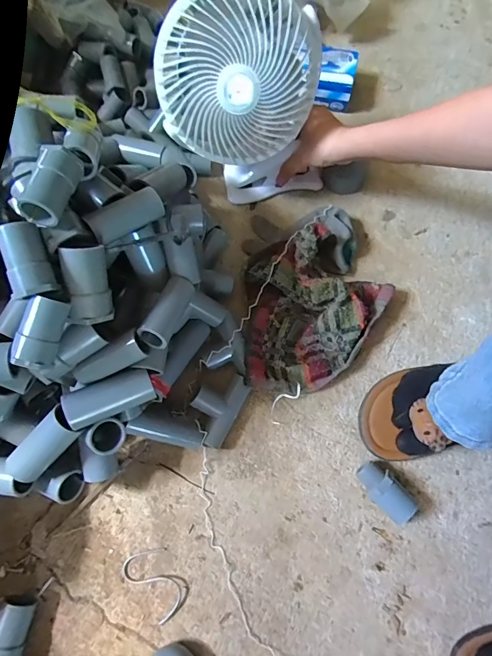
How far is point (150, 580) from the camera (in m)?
0.407
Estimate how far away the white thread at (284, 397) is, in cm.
46.8
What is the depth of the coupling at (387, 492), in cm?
42.1
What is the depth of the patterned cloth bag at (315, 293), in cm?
48.8
